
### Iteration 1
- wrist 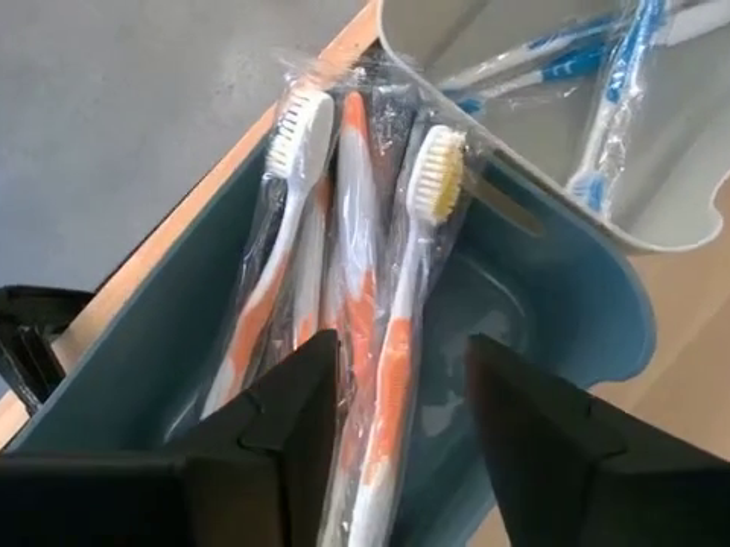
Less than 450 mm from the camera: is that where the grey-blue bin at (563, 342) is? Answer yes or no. Yes
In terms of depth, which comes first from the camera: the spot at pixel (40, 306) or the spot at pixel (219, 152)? spot at pixel (40, 306)
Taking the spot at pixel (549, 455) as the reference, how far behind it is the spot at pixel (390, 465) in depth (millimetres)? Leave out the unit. 106
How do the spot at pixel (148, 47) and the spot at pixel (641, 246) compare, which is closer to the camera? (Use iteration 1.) spot at pixel (641, 246)
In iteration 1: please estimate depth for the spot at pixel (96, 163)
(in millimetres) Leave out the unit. 1169

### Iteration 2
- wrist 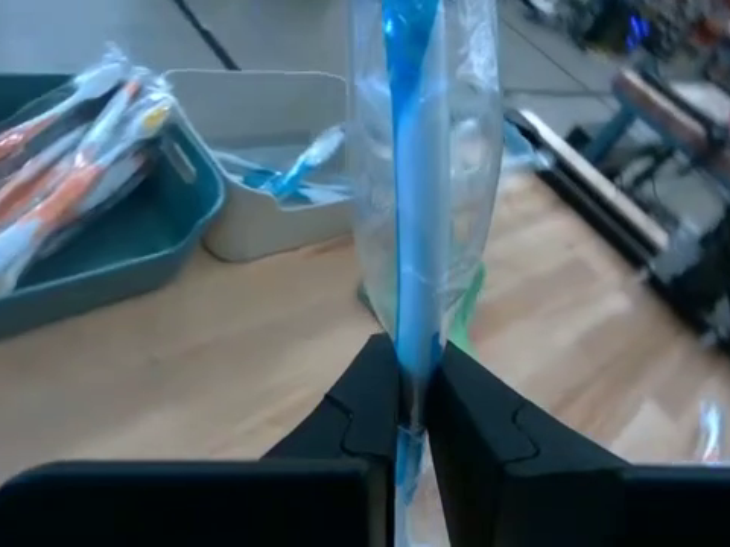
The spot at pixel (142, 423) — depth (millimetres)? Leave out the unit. 277
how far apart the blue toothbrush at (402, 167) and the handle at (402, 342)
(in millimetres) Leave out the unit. 31
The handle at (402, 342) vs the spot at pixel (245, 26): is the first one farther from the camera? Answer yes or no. No
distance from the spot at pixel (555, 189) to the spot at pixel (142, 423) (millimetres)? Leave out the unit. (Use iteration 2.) 671

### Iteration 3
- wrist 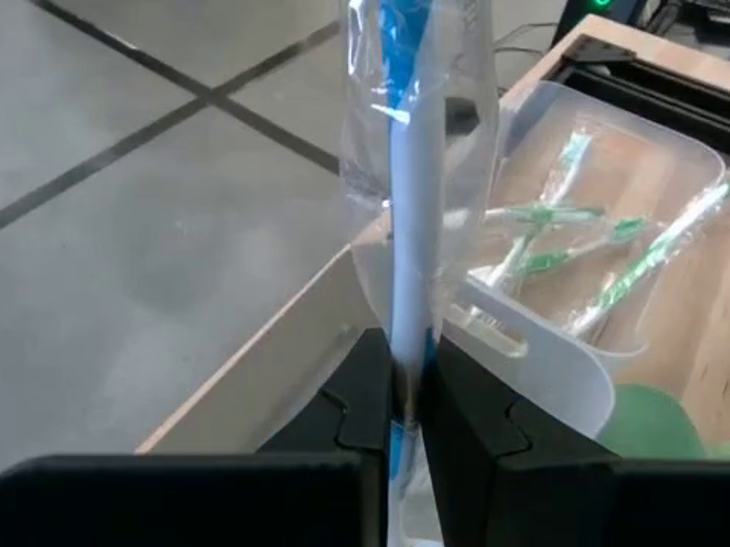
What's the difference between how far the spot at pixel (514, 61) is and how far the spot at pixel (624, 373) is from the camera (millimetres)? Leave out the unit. 1916

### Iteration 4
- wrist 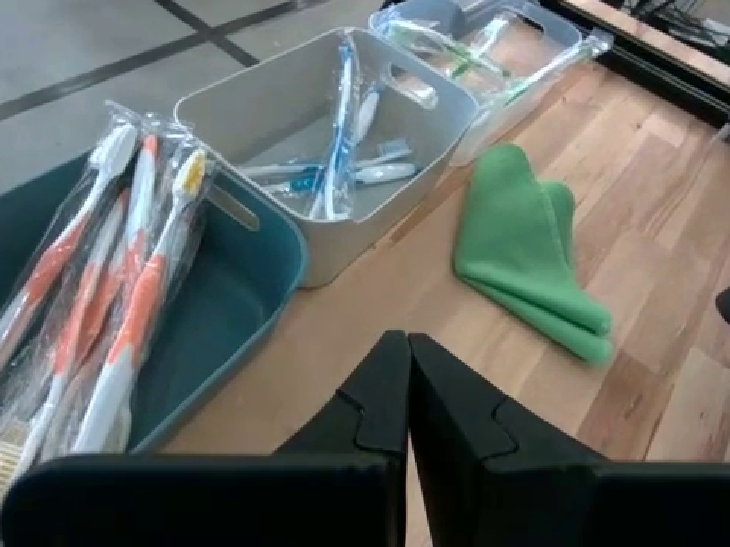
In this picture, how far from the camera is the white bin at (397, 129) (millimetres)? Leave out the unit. 424
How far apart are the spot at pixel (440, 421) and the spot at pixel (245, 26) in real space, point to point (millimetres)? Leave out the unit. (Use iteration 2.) 2840
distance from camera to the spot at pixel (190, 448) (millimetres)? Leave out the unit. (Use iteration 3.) 200
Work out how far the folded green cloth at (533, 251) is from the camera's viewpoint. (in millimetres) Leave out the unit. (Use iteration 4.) 387
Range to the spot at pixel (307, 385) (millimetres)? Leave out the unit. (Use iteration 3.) 271
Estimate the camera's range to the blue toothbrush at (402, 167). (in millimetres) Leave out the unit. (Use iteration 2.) 79
